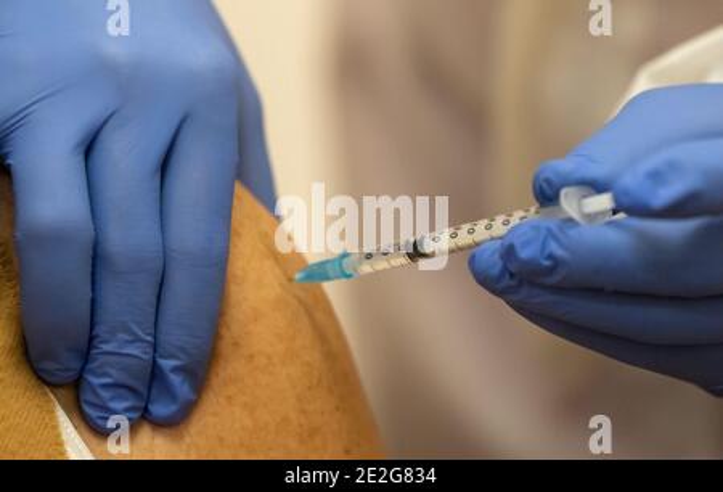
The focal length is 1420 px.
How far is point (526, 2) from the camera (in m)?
0.542
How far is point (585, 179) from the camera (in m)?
0.377
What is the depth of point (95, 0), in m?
0.425
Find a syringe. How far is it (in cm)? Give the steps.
Pixel: (460, 238)
Endpoints: (296, 280), (611, 200)
Span in pixels = sqrt((611 - 296)^2 + (280 - 200)^2) = 325 px
Physical span: about 9.2 cm
Depth = focal length * physical span / span in pixels = 1420 * 9.2 / 325 = 40.2 cm
